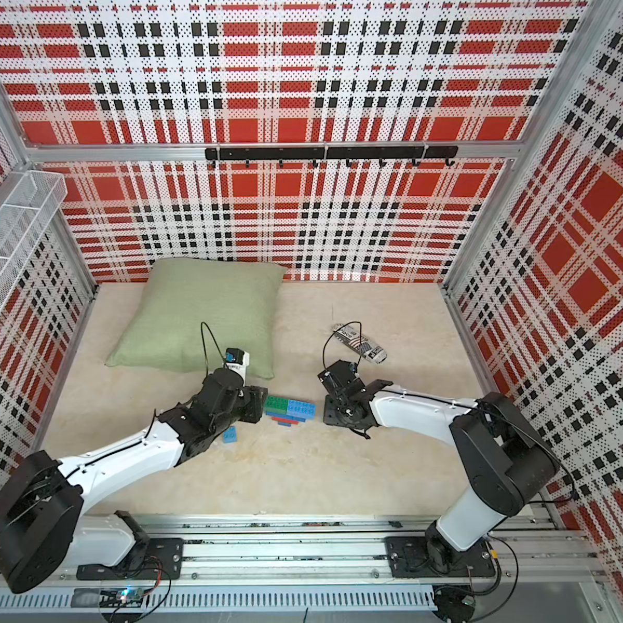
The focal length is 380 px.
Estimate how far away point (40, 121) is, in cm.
87.3
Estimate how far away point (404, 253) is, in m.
1.204
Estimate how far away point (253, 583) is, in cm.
73.0
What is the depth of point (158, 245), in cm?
117.2
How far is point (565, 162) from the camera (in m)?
0.822
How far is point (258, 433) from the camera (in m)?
0.918
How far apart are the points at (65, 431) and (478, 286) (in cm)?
121.5
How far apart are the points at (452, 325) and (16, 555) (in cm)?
115.1
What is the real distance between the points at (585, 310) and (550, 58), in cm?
52.5
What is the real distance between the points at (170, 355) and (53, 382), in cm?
37.7
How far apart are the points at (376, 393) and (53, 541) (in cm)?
51.3
